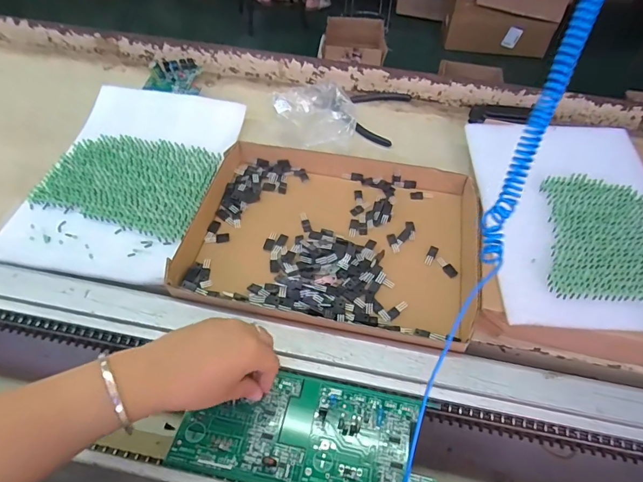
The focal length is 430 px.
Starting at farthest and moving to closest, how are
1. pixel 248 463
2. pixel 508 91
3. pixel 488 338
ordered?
pixel 508 91
pixel 488 338
pixel 248 463

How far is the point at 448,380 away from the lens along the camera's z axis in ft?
1.29

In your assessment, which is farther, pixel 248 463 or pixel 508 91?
pixel 508 91

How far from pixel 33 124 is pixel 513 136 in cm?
67.1

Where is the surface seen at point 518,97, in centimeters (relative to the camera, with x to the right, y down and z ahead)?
(30.1, -21.9, 64.4)

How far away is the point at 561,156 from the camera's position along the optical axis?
1.734 ft

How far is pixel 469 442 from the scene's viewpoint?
476 mm

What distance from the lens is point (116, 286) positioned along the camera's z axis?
0.46 m

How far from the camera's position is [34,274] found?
0.46 m

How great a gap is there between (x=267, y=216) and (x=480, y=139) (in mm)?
299

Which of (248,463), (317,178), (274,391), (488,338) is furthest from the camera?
(317,178)

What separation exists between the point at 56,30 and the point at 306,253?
0.63m

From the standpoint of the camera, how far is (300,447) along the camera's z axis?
1.179 ft

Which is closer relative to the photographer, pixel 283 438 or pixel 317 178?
pixel 283 438

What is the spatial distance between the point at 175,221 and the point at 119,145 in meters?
0.16

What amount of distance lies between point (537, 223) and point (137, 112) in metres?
0.56

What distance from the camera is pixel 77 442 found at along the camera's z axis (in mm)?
278

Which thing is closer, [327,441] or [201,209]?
[327,441]

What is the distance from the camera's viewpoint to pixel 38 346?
1.797ft

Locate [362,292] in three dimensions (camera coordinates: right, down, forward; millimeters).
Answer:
(45, 55, 460)

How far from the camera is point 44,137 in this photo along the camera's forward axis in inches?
24.60

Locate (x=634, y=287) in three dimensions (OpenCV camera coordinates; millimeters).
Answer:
(322, 48, 430)

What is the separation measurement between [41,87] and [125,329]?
442mm
